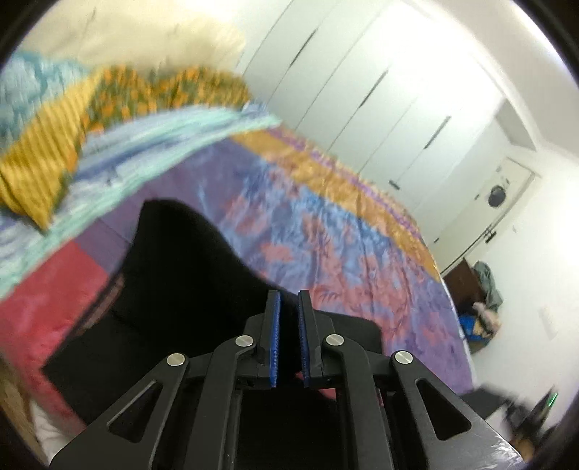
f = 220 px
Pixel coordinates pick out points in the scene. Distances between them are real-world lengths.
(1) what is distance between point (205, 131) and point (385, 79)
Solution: about 194.5 cm
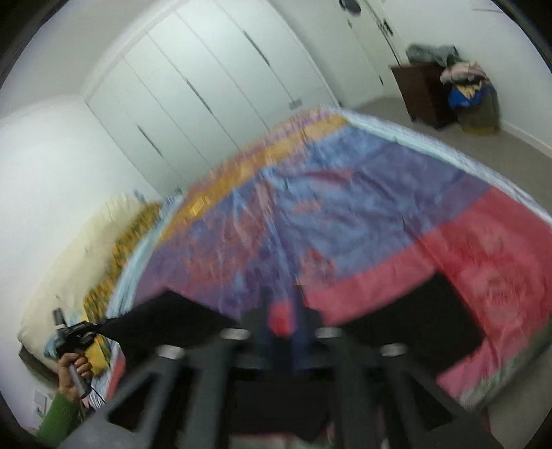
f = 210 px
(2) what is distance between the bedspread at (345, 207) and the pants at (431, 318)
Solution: about 30.8 cm
